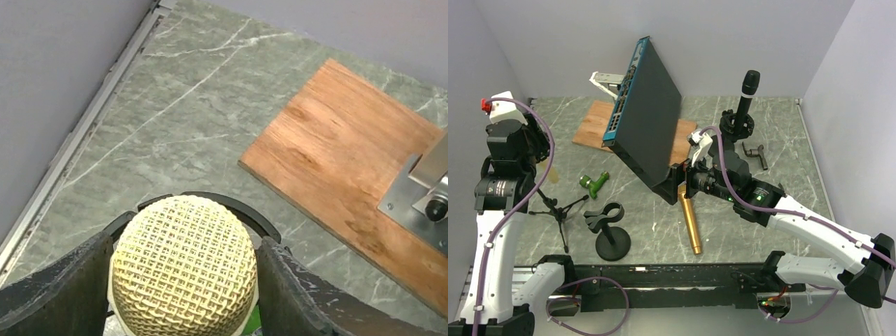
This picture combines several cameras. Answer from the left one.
how far do I still have to push forward to be even with the wooden board at <373, 181>
Roughly is fine. Write numbers in words.
Answer:
Twenty-seven centimetres
For alignment with the wooden board at <373, 181>, what lateral step should the arm take? Roughly is fine. Write numbers in words.
Answer:
Twenty-two centimetres to the right
